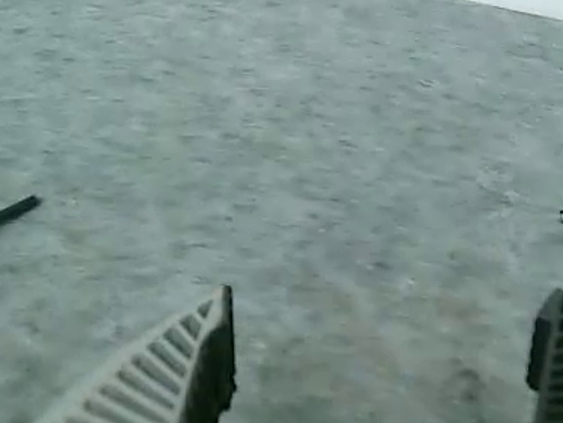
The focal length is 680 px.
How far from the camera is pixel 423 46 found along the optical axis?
0.37m

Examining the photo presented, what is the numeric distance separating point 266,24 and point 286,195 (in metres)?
0.13

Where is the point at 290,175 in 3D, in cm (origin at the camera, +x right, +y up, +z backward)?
(0.4, 1.4, -27.6)

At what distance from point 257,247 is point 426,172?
8.9 centimetres

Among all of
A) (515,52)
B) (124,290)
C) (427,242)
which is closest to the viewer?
(124,290)

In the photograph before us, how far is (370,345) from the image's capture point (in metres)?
0.22

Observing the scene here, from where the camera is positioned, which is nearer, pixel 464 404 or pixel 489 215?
pixel 464 404

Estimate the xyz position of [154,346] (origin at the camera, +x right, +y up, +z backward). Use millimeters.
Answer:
(-19, -21, -106)

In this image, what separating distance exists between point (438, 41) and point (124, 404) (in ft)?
1.07

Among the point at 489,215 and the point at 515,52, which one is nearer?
the point at 489,215

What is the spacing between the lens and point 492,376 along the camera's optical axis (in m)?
0.22

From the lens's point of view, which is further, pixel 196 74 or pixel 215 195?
pixel 196 74

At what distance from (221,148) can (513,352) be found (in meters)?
0.14

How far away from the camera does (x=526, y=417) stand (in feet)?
0.69

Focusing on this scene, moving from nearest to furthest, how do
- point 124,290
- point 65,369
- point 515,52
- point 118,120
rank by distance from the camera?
point 65,369 → point 124,290 → point 118,120 → point 515,52

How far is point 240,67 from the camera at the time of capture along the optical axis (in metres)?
0.33

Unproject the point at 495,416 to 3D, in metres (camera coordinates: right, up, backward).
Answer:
(0.066, -0.063, -0.211)

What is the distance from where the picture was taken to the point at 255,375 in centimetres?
20.8

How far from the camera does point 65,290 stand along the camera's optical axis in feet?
0.72

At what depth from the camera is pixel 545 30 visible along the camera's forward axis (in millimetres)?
405

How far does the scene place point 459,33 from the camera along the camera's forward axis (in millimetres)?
385

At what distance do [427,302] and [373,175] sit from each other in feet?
0.22

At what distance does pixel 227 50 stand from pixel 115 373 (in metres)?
0.26
